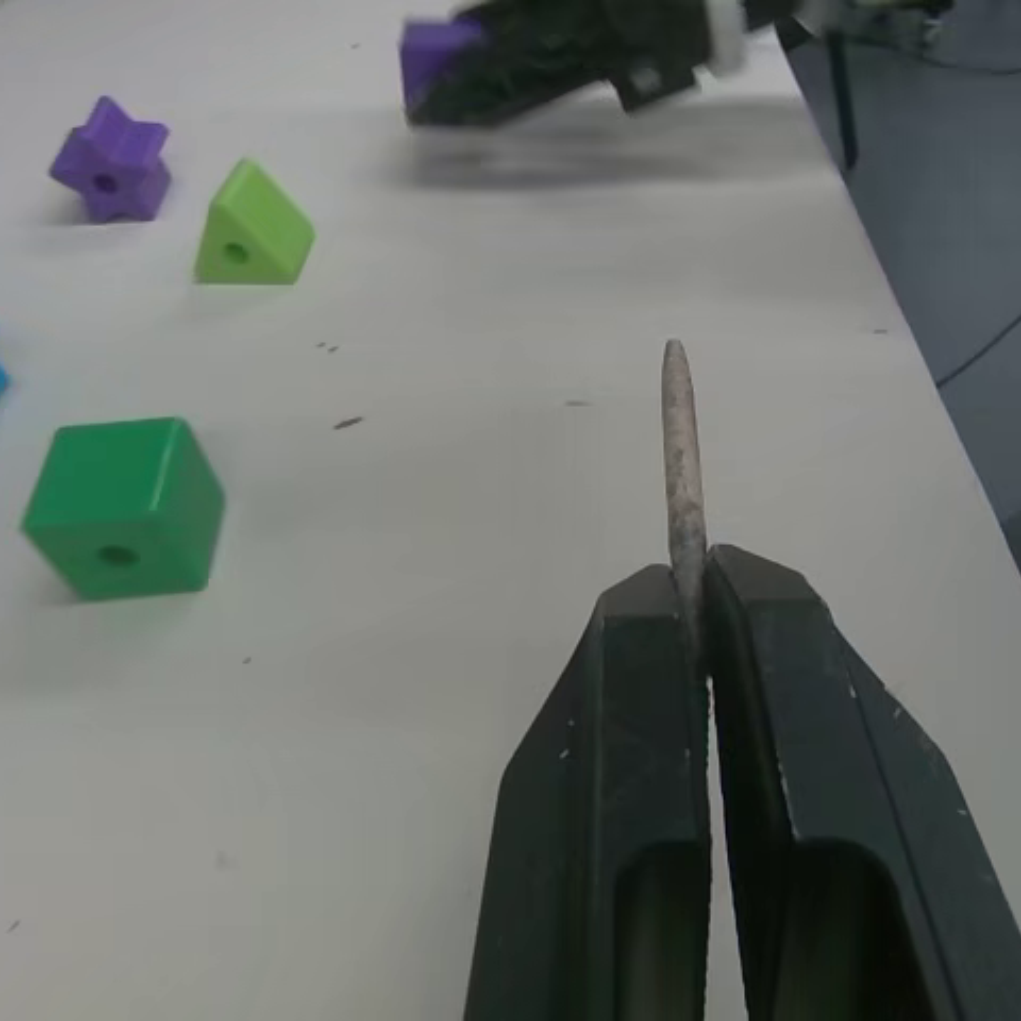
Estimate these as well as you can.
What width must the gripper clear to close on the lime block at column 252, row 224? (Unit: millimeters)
35

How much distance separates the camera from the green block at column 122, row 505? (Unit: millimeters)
174

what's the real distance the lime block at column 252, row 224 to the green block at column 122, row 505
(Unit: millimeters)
122

